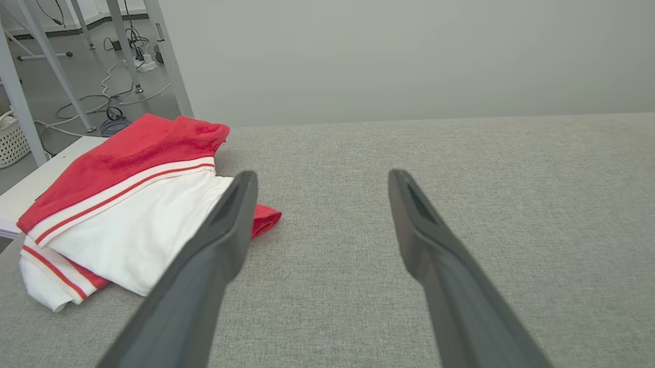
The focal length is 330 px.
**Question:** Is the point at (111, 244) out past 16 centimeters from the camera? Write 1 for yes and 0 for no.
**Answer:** 1

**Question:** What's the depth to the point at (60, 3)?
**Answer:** It's 227.4 centimeters away.

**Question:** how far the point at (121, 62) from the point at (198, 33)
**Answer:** My estimate is 166.7 centimeters.

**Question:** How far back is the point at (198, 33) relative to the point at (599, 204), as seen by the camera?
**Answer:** The point at (198, 33) is 29.0 centimeters farther back.

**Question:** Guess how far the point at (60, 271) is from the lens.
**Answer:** Somewhere near 25.4 centimeters.

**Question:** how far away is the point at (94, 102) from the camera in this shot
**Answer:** Its depth is about 141.6 centimeters.

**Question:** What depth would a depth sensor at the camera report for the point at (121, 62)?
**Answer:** Estimated at 184.7 centimeters.

